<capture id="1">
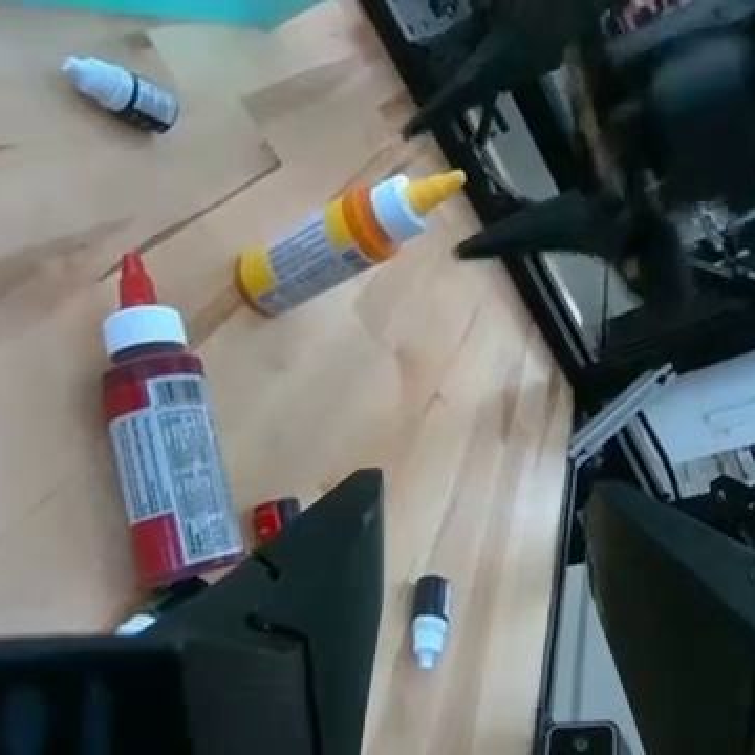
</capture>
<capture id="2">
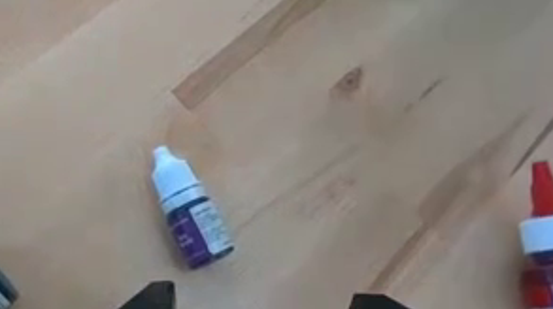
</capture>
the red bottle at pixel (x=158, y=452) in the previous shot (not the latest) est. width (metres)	0.03
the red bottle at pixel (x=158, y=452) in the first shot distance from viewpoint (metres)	0.22
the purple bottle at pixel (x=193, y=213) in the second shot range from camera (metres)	0.23
